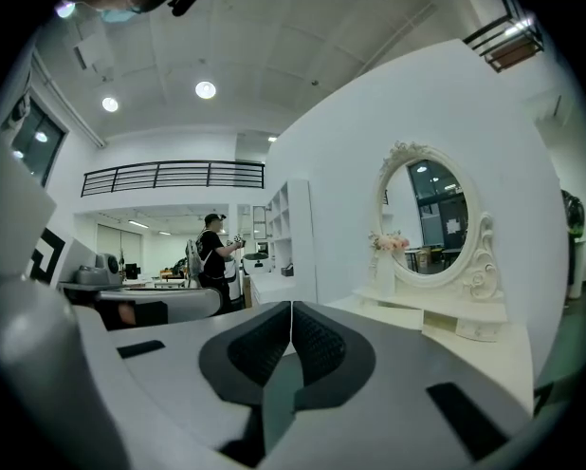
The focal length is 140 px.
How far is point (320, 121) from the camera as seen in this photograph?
1269mm

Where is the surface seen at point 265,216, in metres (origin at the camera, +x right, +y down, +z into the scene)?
(-0.459, -0.306, 2.391)

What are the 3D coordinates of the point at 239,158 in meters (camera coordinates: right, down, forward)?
(-1.781, -2.538, 4.247)

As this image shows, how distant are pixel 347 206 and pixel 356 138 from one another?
506mm

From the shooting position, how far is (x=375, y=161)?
0.737m

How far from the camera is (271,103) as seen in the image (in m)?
3.670

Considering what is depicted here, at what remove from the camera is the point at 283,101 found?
12.029 feet

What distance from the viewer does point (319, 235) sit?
140.6 centimetres

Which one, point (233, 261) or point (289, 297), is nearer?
point (289, 297)

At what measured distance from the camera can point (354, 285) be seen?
0.956 m

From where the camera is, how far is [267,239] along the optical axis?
2.355 m

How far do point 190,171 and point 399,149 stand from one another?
176.89 inches

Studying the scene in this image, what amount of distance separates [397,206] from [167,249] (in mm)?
6930

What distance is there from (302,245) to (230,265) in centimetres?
187.6

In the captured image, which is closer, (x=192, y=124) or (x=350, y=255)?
(x=350, y=255)

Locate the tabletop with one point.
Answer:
[459,342]

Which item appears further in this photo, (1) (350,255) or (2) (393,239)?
(1) (350,255)

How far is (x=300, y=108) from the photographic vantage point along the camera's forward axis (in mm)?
3978
